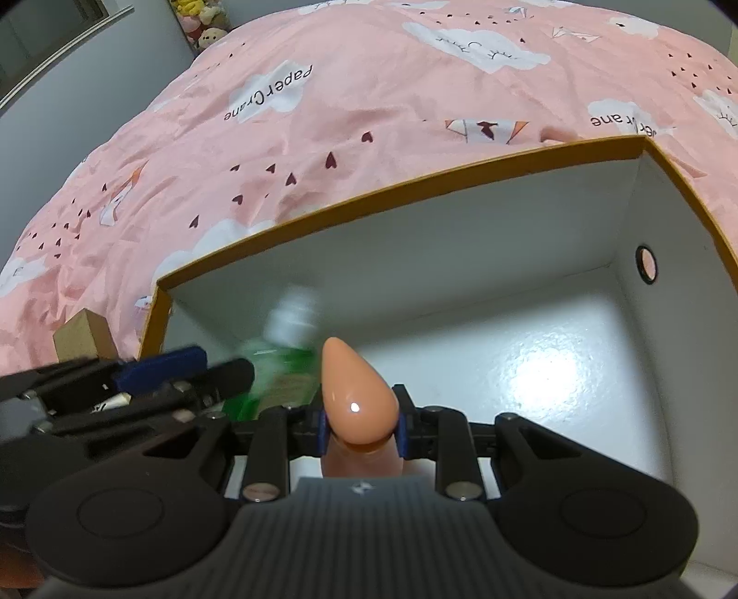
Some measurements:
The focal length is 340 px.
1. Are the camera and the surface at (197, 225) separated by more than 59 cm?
no
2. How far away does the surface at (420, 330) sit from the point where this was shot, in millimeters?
roughly 234 mm
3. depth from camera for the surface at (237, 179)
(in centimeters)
roughly 31.0 cm
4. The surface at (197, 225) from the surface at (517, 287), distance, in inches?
roughly 10.5 in
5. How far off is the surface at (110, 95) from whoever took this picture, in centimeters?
roughly 103.3 cm
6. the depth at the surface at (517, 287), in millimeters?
roughly 214 mm
